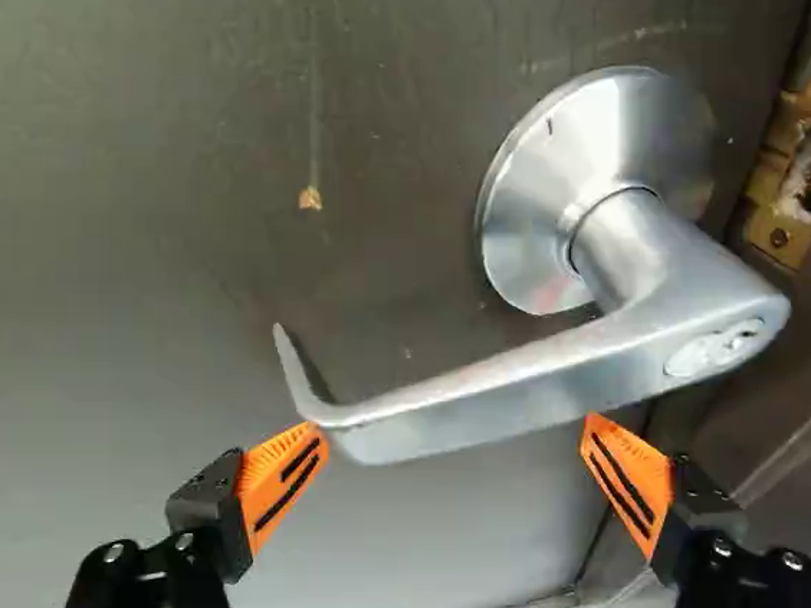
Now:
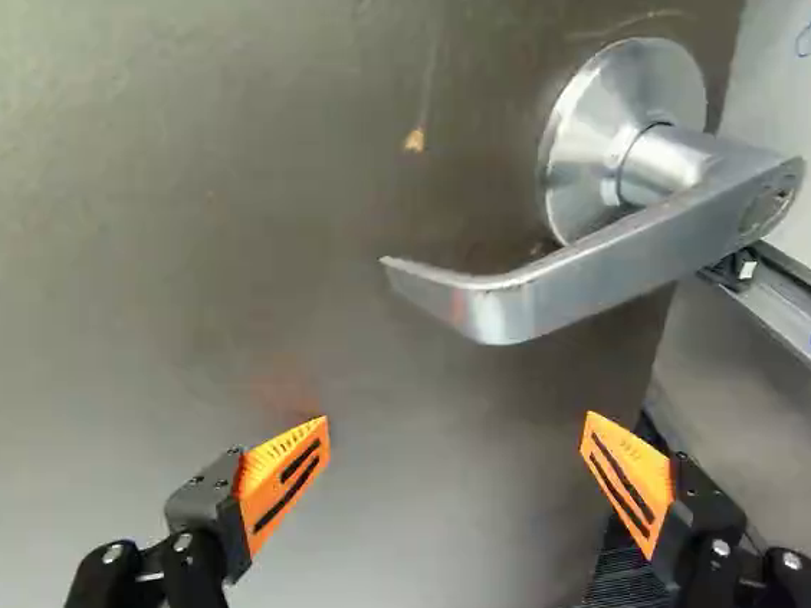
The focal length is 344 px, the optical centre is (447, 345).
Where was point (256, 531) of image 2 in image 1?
on the gripper
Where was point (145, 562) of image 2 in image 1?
on the gripper
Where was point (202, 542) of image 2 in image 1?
on the gripper
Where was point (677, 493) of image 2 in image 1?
on the gripper
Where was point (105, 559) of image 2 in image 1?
on the gripper
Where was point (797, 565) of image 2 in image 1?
on the gripper
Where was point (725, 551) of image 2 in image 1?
on the gripper
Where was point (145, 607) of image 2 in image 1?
on the gripper
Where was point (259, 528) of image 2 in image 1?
on the gripper
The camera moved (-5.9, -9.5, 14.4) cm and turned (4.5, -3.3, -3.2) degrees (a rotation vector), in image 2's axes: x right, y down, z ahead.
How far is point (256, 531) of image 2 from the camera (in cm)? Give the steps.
Match in image 1: it moves with the camera, so can't triangulate
Estimated depth ≈ 12.9 cm
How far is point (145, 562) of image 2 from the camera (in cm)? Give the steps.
Match in image 1: it moves with the camera, so can't triangulate
Estimated depth ≈ 10.3 cm
